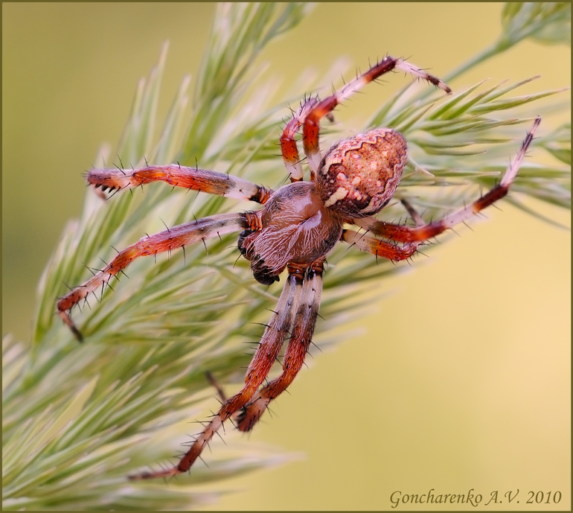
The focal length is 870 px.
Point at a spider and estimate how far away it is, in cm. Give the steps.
Location: (292, 234)
Opposite edges: (132, 476), (448, 89)
Span in pixels = √((448 − 132)² + (476 − 89)²) = 500 px
Physical span ≈ 2.0 cm
Distance from the camera = focal length × physical span / span in pixels = 870 × 2.0 / 500 = 3.5 cm
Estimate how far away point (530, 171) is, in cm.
3.2
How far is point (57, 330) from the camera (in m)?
0.033
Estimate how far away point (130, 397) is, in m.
0.030
